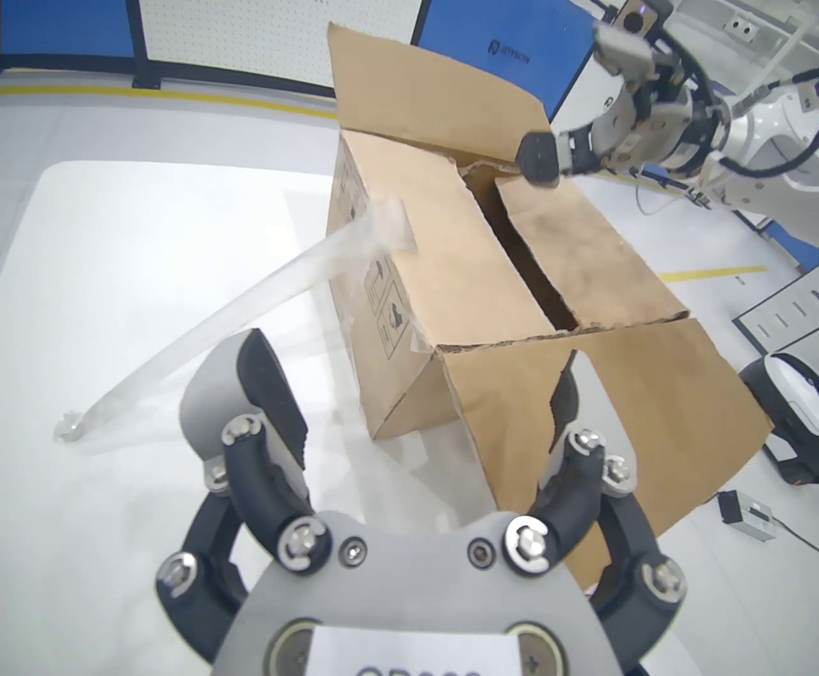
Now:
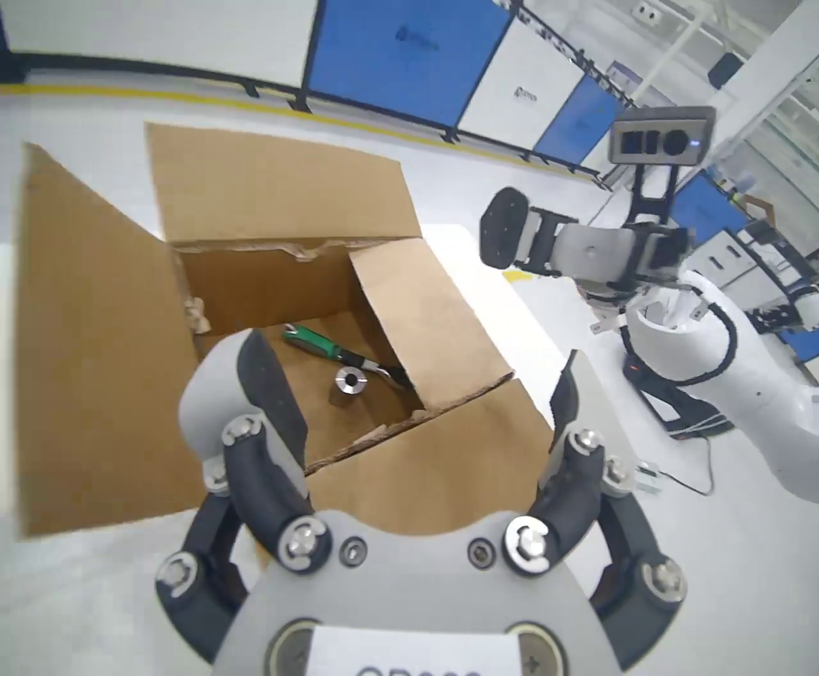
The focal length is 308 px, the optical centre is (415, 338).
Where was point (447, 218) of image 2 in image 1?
hidden
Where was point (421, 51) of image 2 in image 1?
[511, 67]
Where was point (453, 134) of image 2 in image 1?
hidden
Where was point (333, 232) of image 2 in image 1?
[483, 151]
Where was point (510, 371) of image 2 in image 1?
[685, 310]
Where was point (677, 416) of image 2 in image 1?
[793, 455]
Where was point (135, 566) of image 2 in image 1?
hidden
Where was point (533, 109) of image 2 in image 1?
hidden
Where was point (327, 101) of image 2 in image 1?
hidden
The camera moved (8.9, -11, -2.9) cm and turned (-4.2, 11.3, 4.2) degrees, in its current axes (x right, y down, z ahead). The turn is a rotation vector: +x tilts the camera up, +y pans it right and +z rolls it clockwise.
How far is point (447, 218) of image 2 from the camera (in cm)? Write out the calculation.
Same point in image 1: hidden, so can't triangulate
Depth by eye: about 204.8 cm
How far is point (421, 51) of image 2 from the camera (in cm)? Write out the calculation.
Same point in image 1: (511, 67)
Lens distortion: too large to triangulate
Depth by eye: about 208.0 cm
